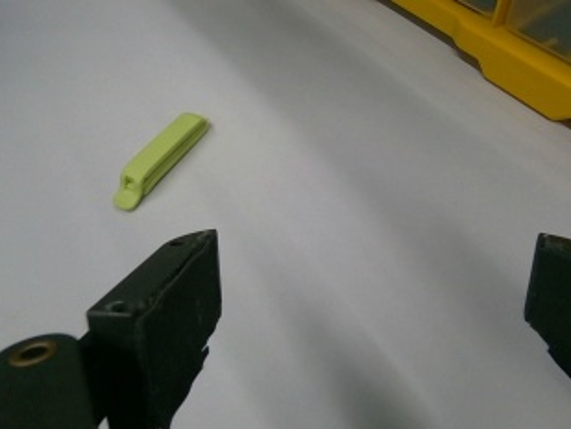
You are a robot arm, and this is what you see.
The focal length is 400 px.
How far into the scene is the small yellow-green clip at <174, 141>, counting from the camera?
Roughly 211 millimetres.
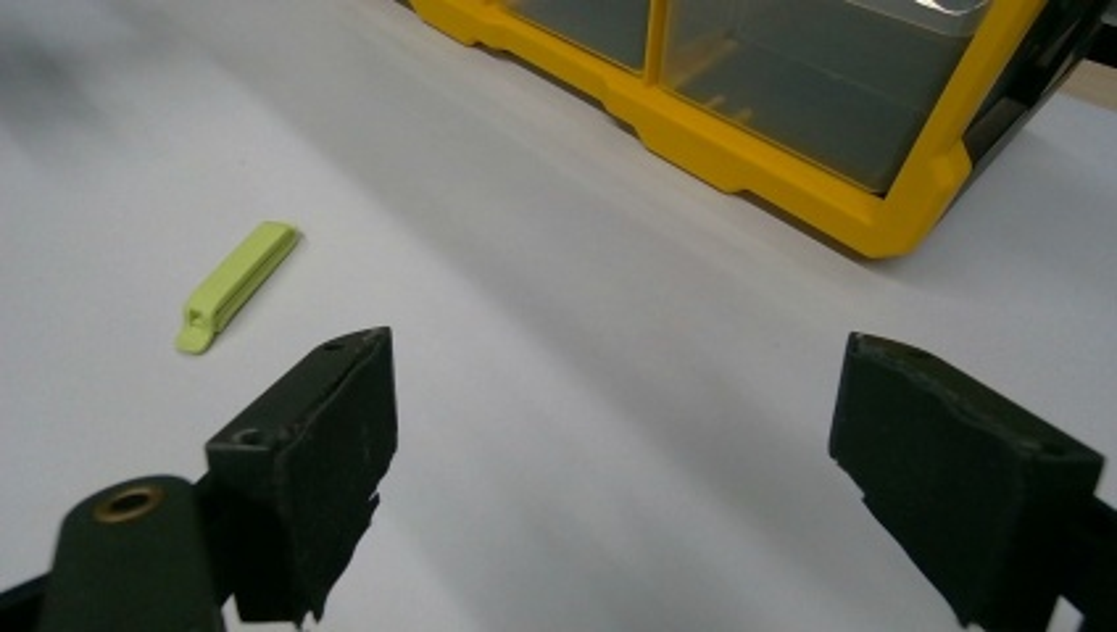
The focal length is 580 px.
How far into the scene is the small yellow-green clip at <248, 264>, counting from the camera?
Roughly 231 millimetres.
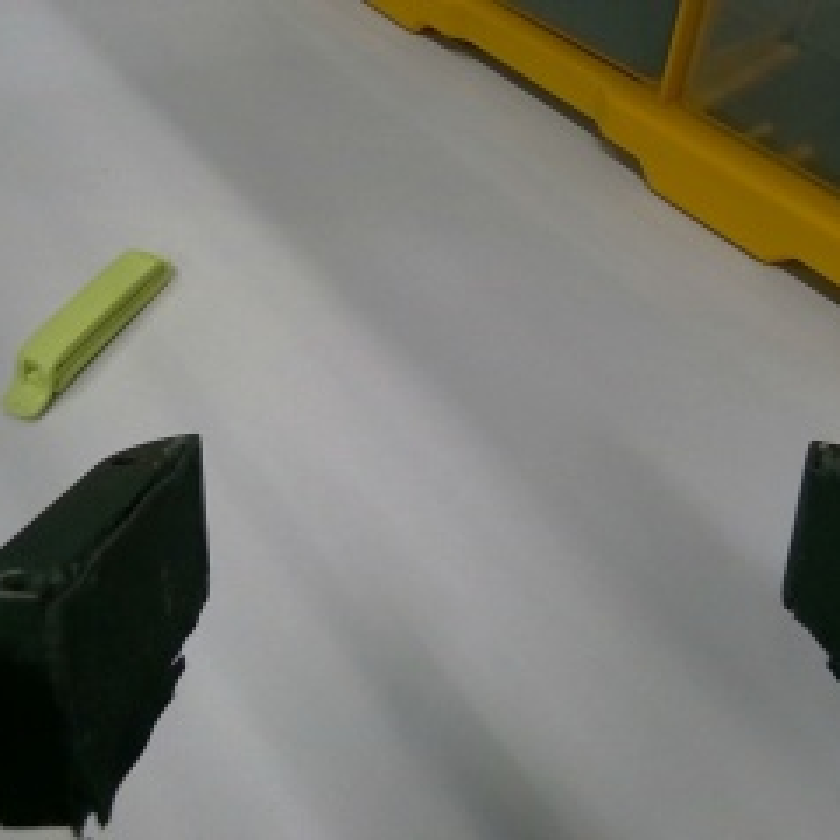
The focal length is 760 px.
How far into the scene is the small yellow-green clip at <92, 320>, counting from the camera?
Roughly 225 millimetres.
